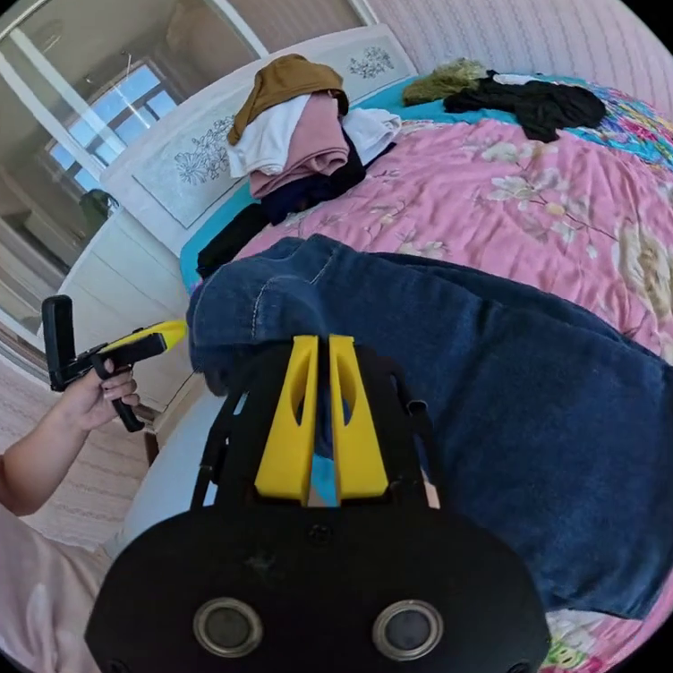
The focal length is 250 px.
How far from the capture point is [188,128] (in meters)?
0.729

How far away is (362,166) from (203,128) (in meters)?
0.841

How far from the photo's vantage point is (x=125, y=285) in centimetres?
105.2

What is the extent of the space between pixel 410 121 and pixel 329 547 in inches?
41.63

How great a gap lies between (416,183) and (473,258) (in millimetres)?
250

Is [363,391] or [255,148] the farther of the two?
[255,148]

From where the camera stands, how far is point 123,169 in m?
0.652

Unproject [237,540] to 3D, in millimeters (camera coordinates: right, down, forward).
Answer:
(-20, 44, 40)

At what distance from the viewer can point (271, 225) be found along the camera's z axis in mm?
617

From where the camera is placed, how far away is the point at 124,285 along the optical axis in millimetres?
1050

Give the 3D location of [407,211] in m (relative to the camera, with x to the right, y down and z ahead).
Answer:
(0.132, -0.225, 0.414)

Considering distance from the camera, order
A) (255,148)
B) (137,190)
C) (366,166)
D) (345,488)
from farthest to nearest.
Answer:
(137,190) → (366,166) → (255,148) → (345,488)

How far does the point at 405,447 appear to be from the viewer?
0.069m

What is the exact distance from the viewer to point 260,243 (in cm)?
59.3

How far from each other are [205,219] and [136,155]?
0.448 meters

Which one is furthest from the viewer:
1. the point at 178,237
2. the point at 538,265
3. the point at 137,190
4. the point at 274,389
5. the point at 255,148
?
the point at 178,237

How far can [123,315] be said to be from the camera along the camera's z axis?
3.680ft

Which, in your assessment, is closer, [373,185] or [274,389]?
[274,389]

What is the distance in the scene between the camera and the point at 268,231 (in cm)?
61.2

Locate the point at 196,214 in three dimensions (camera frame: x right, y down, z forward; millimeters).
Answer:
(-634, -562, 956)

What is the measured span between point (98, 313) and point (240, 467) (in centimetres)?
162.1

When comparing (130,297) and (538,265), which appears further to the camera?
(130,297)

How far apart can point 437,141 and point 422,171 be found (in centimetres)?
16.8
